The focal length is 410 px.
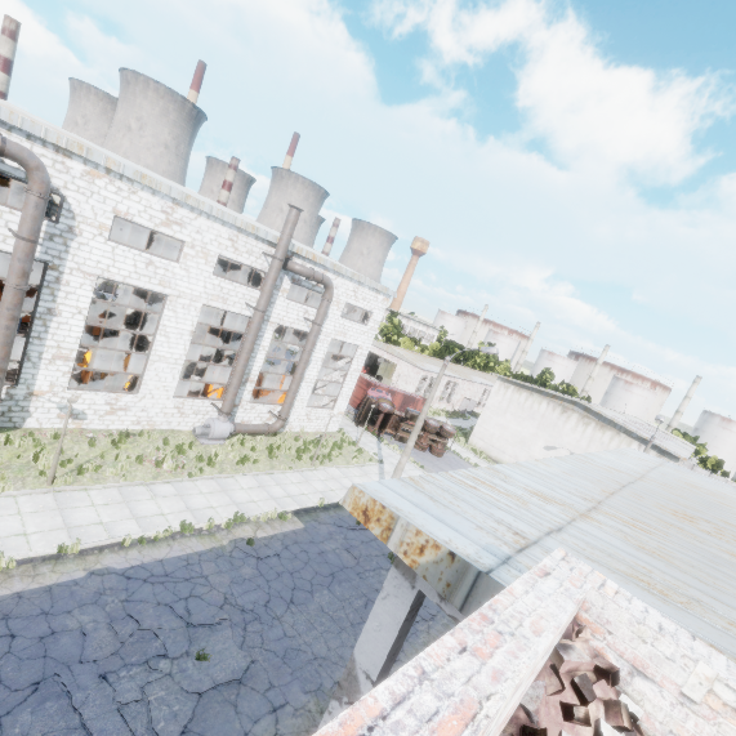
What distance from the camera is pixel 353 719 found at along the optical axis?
120cm

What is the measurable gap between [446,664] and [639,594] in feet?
11.5

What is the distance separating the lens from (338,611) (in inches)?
549

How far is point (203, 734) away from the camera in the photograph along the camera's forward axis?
8.99m

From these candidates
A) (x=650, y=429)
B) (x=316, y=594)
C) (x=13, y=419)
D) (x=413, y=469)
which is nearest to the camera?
(x=316, y=594)

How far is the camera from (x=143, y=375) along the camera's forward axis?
20046 mm

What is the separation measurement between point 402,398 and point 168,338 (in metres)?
24.1

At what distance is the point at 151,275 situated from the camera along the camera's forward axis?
18.5 metres

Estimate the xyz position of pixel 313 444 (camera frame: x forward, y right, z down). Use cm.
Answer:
(2676, -349, 501)

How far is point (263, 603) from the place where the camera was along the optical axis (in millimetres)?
13091

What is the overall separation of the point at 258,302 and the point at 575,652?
20.9 metres

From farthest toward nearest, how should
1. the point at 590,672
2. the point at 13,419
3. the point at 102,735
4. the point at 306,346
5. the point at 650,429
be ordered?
1. the point at 650,429
2. the point at 306,346
3. the point at 13,419
4. the point at 102,735
5. the point at 590,672

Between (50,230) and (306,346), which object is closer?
(50,230)

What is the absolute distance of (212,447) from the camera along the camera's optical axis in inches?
855

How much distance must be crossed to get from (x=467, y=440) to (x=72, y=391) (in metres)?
35.9

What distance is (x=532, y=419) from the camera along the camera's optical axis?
39.0 meters

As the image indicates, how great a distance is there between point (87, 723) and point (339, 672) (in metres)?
6.15

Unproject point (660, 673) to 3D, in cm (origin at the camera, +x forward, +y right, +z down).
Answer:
(234, 173, 181)

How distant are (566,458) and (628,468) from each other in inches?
136

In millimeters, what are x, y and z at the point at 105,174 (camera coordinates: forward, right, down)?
(16098, -9930, -7272)

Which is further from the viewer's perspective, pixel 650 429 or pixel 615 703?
pixel 650 429

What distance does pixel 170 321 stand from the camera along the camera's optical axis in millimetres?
19828

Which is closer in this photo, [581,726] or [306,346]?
[581,726]
